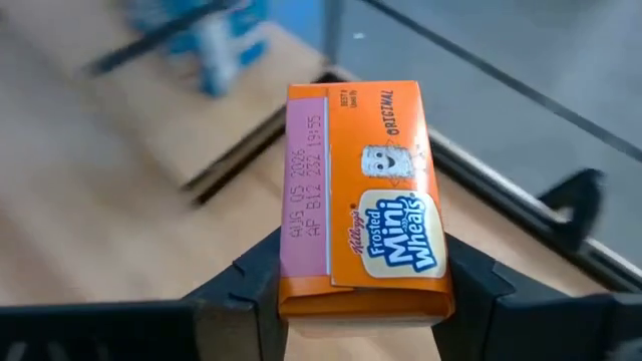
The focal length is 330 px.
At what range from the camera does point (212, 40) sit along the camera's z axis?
28.2cm

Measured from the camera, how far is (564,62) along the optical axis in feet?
4.936

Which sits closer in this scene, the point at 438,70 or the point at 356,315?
the point at 356,315

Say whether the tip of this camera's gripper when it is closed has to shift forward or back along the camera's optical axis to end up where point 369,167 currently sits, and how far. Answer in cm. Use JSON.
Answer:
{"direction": "back", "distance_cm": 2.0}

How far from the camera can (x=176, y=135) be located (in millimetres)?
308

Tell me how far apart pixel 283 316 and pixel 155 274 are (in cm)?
26.6

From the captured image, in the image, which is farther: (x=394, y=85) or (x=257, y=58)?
(x=257, y=58)

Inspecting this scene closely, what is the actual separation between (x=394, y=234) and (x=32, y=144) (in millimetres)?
427

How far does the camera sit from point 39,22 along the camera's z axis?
0.365 meters

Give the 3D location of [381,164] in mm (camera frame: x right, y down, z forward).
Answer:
(15, -4, 90)

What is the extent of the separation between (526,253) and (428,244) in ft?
1.002

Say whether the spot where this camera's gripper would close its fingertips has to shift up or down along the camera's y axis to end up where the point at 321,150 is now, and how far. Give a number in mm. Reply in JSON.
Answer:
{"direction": "up", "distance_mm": 27}

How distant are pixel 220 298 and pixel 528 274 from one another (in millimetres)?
341

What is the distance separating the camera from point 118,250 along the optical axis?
301 millimetres

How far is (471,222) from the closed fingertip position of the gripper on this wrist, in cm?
26.7

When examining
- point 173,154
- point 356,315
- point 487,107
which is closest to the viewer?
point 356,315

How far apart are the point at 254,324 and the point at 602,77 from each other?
1895 millimetres

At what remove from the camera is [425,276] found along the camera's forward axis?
7.5cm

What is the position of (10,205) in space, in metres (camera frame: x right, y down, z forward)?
(-0.307, 0.024, 0.313)

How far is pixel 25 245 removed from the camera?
0.297 meters

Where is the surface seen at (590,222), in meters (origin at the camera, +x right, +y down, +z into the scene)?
(0.250, 0.040, 0.305)

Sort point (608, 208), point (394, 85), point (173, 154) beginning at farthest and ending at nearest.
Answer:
point (608, 208), point (173, 154), point (394, 85)

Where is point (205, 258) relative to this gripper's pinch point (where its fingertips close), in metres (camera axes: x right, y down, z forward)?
(-0.123, 0.054, 0.193)

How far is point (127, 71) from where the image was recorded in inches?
13.37

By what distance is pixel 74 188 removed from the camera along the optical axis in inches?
12.82

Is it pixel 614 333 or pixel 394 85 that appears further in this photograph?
pixel 394 85

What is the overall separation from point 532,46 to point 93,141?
6.066 ft
